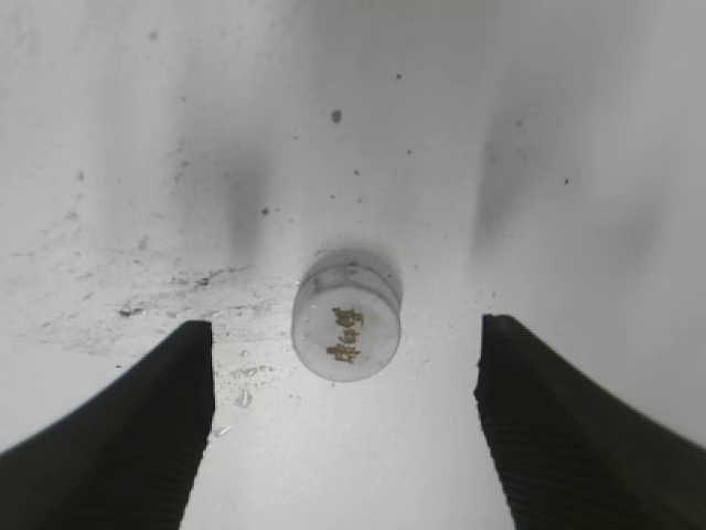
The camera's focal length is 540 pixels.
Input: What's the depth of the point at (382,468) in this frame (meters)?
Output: 0.169 m
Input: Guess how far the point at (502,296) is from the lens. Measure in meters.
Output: 0.149 m
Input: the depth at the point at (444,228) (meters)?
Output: 0.142 m
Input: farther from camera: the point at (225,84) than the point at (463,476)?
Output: no
